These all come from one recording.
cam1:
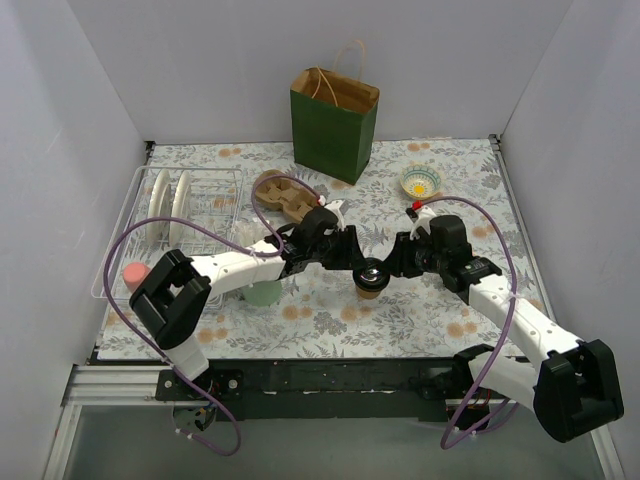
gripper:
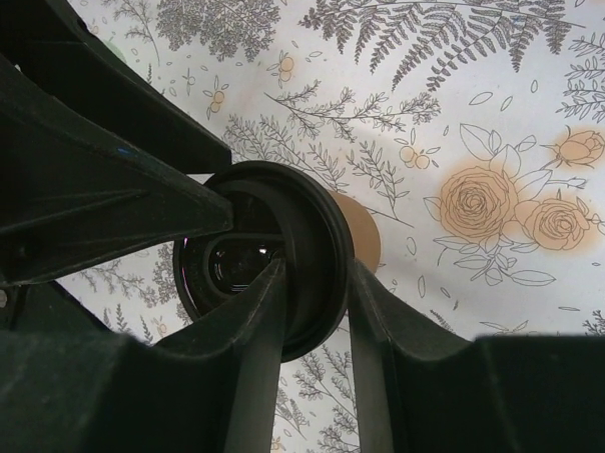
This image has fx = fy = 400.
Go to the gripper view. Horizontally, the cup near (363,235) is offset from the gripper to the right.
